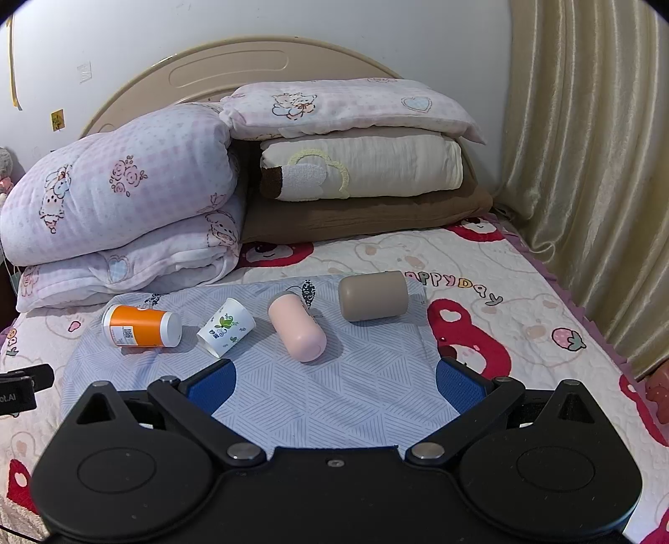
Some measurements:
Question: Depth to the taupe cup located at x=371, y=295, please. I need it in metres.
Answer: The distance between the lens and the taupe cup located at x=371, y=295 is 0.480 metres.

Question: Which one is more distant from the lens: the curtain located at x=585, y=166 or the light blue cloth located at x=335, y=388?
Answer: Checking the curtain located at x=585, y=166 against the light blue cloth located at x=335, y=388, the farther from the camera turns out to be the curtain.

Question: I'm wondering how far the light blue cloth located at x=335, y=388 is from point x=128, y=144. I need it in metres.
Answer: The straight-line distance between point x=128, y=144 and the light blue cloth located at x=335, y=388 is 0.578 metres.

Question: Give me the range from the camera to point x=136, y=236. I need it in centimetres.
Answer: From where the picture was taken, point x=136, y=236 is about 53.6 centimetres away.

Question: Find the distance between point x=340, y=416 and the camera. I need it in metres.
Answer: Point x=340, y=416 lies at roughly 0.385 metres from the camera.

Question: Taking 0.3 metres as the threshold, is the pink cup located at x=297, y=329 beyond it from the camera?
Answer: Yes.

